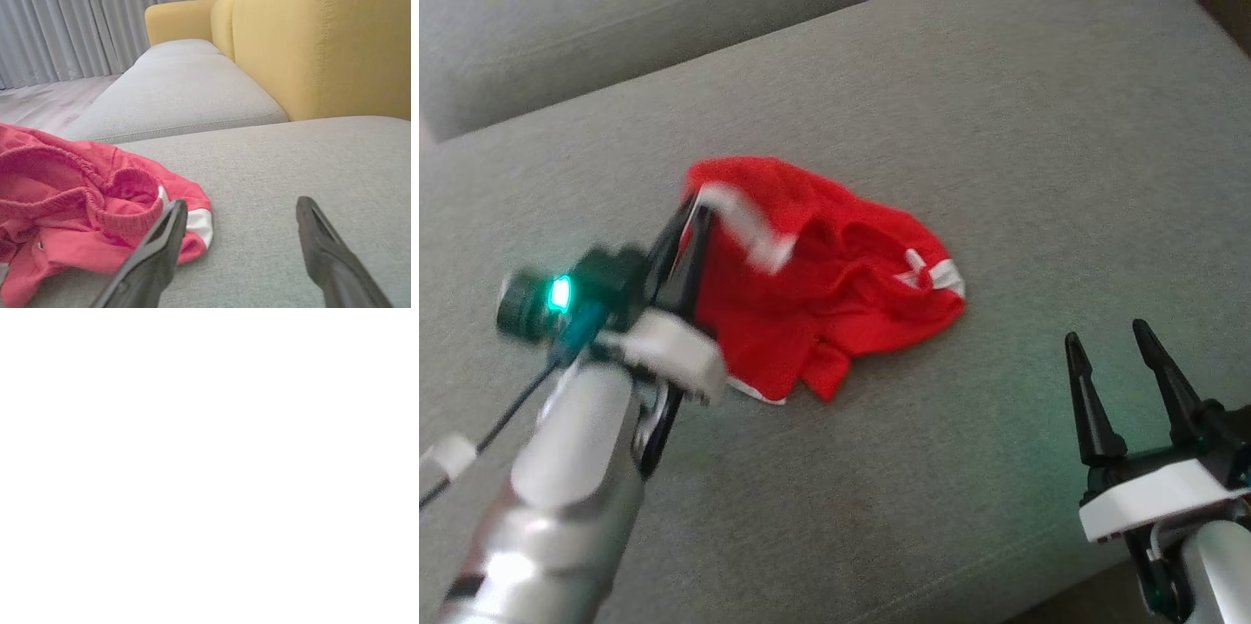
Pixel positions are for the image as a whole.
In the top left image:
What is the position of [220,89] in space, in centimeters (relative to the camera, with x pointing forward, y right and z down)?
(77.7, 4.4, -17.7)

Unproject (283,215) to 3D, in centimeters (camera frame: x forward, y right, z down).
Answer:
(24.0, 7.2, 5.7)

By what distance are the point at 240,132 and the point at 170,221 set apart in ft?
1.189

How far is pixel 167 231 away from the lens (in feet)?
0.295

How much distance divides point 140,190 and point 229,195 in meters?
0.086

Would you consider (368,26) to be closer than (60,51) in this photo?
Yes

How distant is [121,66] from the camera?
3.707 metres

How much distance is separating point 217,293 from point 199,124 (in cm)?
48.9

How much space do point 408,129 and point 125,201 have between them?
0.439m

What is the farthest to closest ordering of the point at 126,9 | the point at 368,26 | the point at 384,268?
the point at 126,9 > the point at 368,26 > the point at 384,268

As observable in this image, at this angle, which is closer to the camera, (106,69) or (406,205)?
(406,205)

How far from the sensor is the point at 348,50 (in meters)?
0.533

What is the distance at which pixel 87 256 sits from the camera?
0.617ft

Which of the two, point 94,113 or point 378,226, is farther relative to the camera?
point 94,113

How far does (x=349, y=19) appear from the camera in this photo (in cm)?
51.1

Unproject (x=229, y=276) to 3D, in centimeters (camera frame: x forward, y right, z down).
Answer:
(19.2, 1.8, 9.1)

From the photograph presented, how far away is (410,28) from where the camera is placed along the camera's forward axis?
1.688 ft

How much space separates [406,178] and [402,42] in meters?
0.402

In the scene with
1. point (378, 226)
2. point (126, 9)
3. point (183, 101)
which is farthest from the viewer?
point (126, 9)

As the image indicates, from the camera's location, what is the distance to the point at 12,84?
12.173ft

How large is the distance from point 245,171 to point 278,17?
599 mm

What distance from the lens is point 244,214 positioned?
0.247m

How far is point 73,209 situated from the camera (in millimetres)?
225
